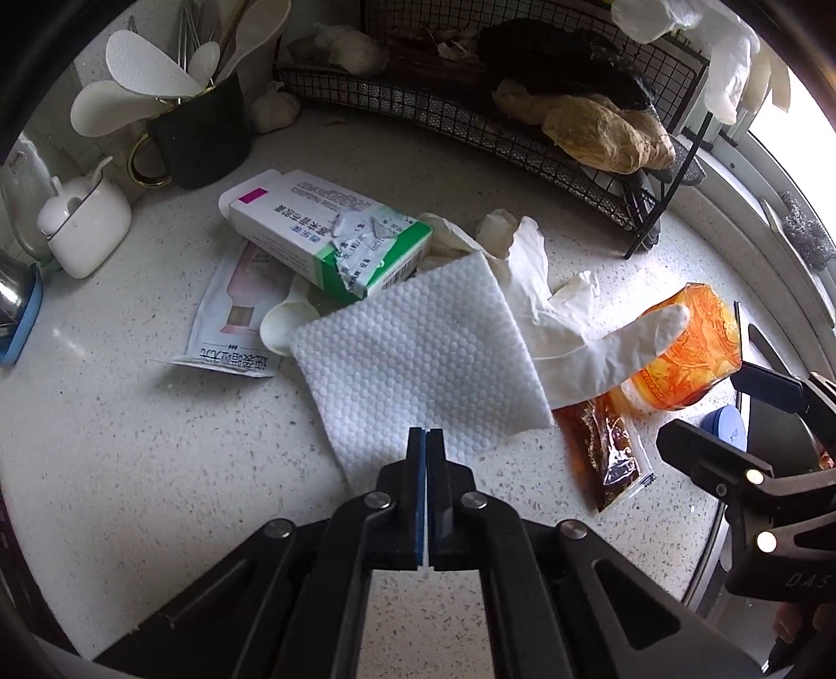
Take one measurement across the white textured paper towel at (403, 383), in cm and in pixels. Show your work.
Actual size: about 10.1 cm
Edge pixels: (322, 418), (520, 335)
Apparent size = sqrt((520 - 322)^2 + (418 - 335)^2) = 215 px
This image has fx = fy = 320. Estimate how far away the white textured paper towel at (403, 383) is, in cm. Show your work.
Depth = focal length * actual size / apparent size = 320 * 10.1 / 215 = 15.0 cm
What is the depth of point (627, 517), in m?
0.136
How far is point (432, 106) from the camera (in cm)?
22.5
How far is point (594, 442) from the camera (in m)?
0.148
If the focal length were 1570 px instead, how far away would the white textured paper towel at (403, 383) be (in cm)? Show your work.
Depth = focal length * actual size / apparent size = 1570 * 10.1 / 215 = 73.8 cm
